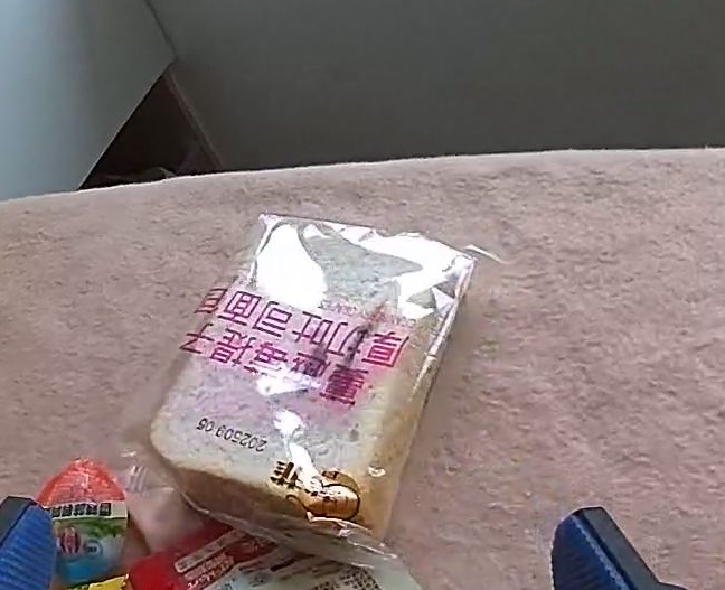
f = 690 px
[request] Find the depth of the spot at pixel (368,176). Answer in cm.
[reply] Approximately 31.6 centimeters
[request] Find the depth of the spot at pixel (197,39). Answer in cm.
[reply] Approximately 78.3 centimeters
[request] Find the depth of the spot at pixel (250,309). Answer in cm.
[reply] Approximately 22.5 centimeters
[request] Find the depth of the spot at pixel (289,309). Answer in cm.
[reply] Approximately 22.3 centimeters
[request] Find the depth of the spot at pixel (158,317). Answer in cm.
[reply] Approximately 29.6 centimeters
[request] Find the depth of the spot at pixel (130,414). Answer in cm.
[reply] Approximately 26.3 centimeters
